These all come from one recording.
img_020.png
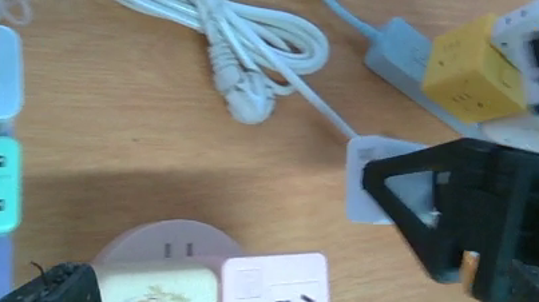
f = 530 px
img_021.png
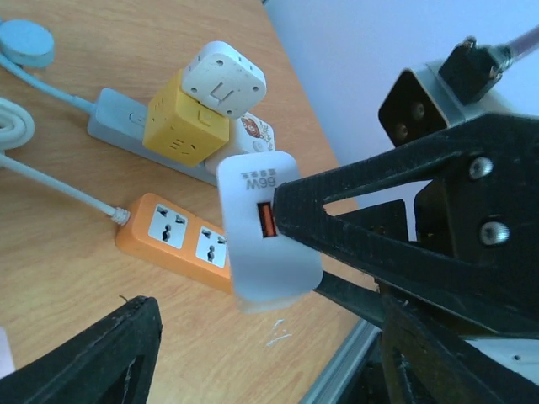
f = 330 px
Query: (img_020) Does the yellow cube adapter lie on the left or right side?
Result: Right.
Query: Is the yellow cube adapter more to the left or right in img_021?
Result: Left.
